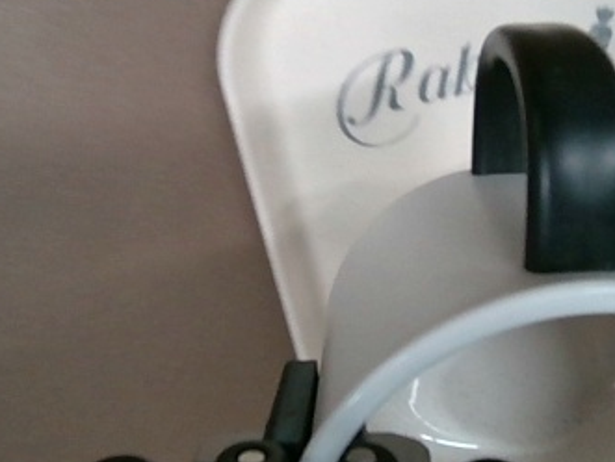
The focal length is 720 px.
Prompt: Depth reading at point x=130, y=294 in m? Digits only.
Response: 0.243

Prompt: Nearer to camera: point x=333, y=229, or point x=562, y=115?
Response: point x=562, y=115

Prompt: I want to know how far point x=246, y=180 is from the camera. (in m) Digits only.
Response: 0.228

